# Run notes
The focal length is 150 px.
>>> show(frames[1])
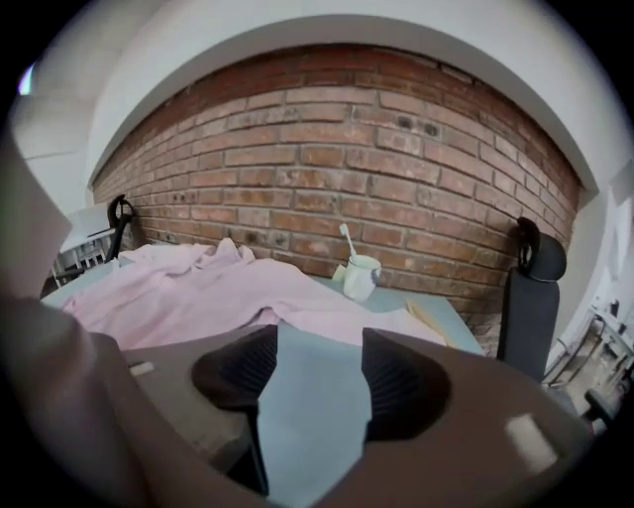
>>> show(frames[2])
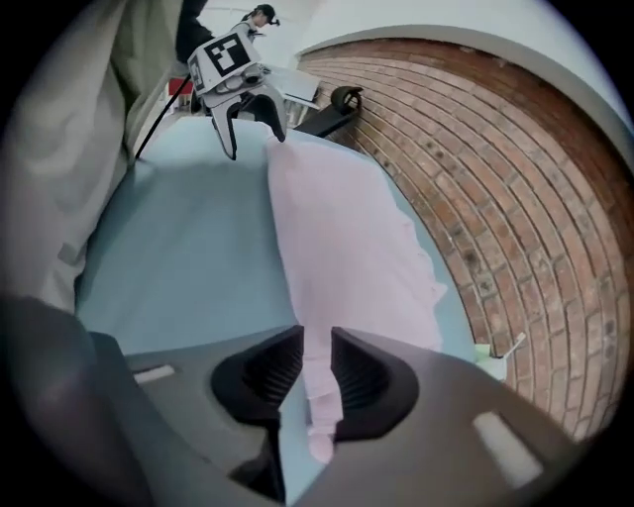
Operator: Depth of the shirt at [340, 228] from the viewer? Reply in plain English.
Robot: Depth: 0.234 m.
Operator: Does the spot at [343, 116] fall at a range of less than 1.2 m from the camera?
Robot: yep
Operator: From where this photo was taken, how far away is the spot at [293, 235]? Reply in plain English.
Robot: Roughly 0.207 m from the viewpoint.
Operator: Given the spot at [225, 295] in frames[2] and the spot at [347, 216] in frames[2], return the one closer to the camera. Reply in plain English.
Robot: The spot at [225, 295] in frames[2] is closer.
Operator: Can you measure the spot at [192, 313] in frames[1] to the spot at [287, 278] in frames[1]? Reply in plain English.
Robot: ~0.231 m
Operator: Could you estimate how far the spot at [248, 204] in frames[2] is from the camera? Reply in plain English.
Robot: Maybe 0.214 m.
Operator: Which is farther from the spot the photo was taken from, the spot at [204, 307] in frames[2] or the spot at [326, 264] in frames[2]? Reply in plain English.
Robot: The spot at [326, 264] in frames[2] is the farther one.
